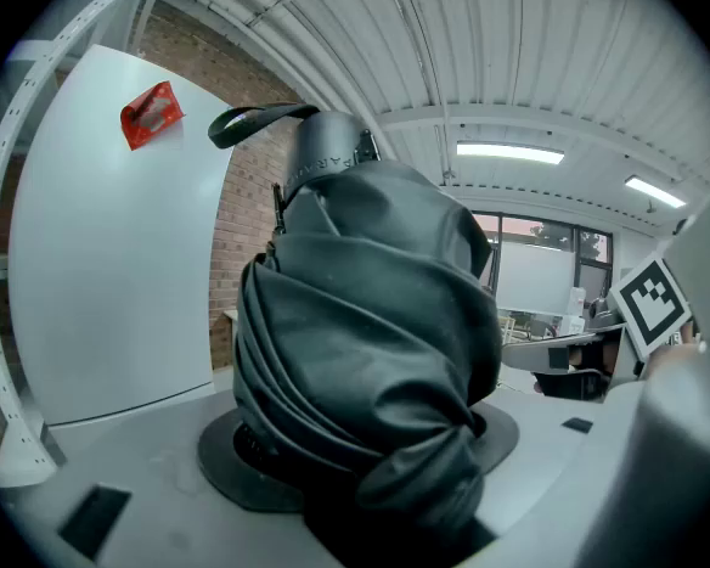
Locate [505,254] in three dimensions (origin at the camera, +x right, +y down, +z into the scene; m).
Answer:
(2.836, -0.550, 2.873)

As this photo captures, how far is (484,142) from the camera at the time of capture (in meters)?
1.351

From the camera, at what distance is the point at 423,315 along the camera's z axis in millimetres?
83

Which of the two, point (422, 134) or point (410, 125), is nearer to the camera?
point (410, 125)

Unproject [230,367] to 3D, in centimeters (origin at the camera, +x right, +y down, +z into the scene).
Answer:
(-84.5, 57.1, 104.7)

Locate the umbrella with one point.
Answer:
(368, 342)

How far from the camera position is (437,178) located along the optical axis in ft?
9.621

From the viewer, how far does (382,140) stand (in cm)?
168.2

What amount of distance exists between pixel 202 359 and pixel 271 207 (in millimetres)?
1125

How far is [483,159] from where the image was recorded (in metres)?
2.033

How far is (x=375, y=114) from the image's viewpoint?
5.463 ft

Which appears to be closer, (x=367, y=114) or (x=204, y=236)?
(x=204, y=236)

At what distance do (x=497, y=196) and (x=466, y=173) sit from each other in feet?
2.716

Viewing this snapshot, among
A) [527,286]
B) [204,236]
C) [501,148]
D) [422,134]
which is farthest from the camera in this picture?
[527,286]

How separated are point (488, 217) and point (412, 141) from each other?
7.145 feet

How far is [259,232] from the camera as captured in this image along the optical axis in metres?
1.172

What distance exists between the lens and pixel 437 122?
4.745ft

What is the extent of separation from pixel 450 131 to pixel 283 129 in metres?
1.954
